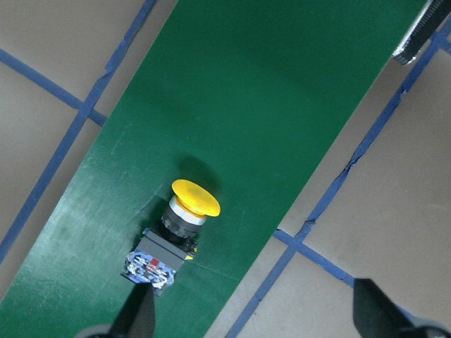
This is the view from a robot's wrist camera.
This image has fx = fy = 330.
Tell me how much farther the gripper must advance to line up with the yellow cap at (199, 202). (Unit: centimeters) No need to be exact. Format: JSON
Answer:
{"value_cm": 8}
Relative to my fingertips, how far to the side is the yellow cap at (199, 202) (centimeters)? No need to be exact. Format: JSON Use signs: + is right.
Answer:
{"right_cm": -3}
